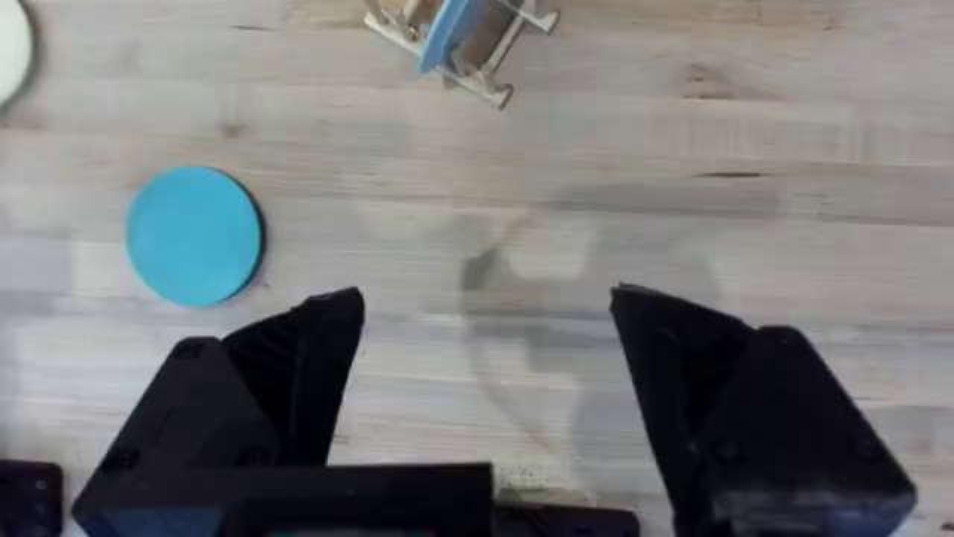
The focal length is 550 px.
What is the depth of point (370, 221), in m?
0.447
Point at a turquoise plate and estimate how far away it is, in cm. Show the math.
Location: (196, 236)
Endpoints: (125, 237), (266, 237)
Size in the image = 266 − 125 = 141 px
Actual size ≈ 12.1 cm
Distance from the camera = focal length × actual size ÷ size in the image = 550 × 12.1 ÷ 141 = 47.2 cm
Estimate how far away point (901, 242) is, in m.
0.421
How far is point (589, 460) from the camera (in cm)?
44.6
